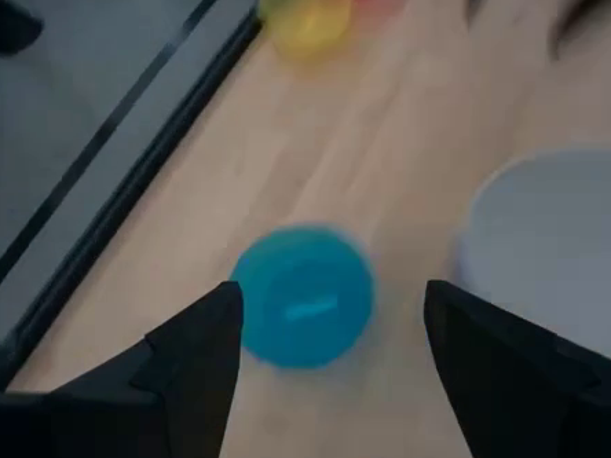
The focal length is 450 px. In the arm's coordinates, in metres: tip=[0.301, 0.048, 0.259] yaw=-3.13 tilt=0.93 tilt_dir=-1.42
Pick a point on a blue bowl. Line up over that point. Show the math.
Blue bowl: pixel (300, 273)
Going straight down, the gripper lands at: (376, 440)
Gap right in the picture: about -0.054 m
Gap up in the picture: about 0.137 m
Picture right, in the arm's axes = (cos(yaw), sin(yaw)) = (cos(-3.13), sin(-3.13)) = (-1.000, -0.012)
Picture up, in the arm's axes = (-sin(yaw), cos(yaw)) = (0.012, -1.000)
Move = gap right * picture right + gap up * picture up = -0.054 * (-1.000, -0.012) + 0.137 * (0.012, -1.000) = (0.056, -0.136) m
Goal = tip + move = (0.301, 0.048) + (0.056, -0.136) = (0.357, -0.088) m
Length of the move = sqrt(0.056^2 + (-0.136)^2) = 0.147 m
Already lined up (within 0.02 m)? 0.147 >= 0.02, so no
